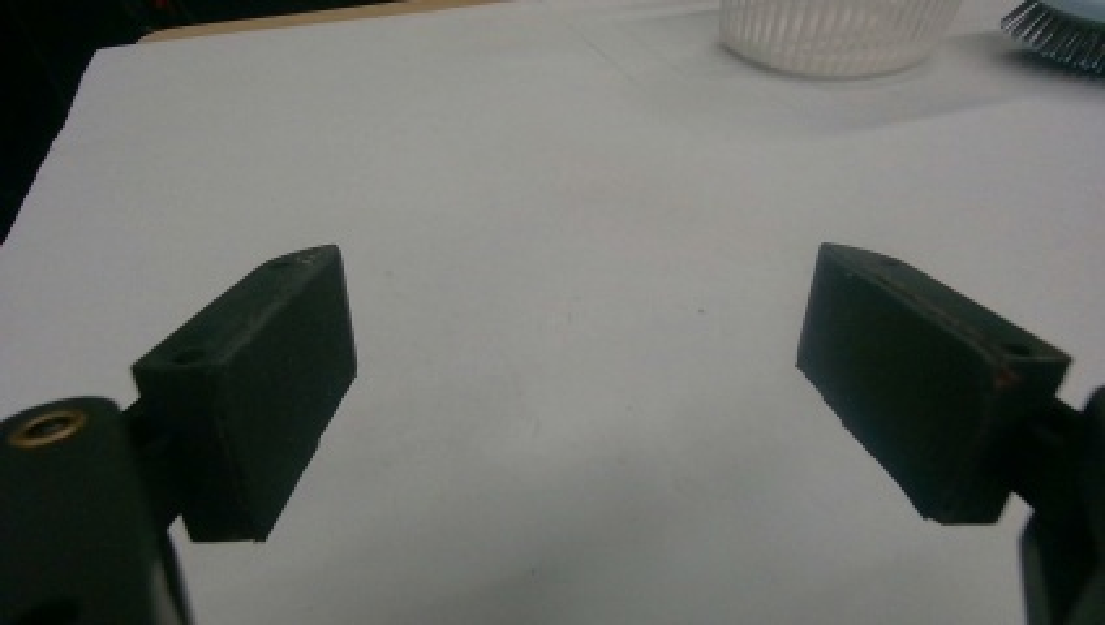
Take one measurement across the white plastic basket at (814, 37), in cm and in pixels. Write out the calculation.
True span ≈ 11.3 cm
Edge pixels: (723, 39), (939, 39)
Span in pixels = 939 - 723 = 216 px
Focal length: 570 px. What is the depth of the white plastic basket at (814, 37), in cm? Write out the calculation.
Distance = focal length · true span / span in pixels = 570 · 11.3 / 216 = 29.8 cm
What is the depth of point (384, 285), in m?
0.19
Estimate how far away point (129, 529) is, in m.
0.05
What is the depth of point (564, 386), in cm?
15.8
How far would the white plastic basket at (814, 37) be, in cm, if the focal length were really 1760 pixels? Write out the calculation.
Distance = focal length · true span / span in pixels = 1760 · 11.3 / 216 = 92.1 cm
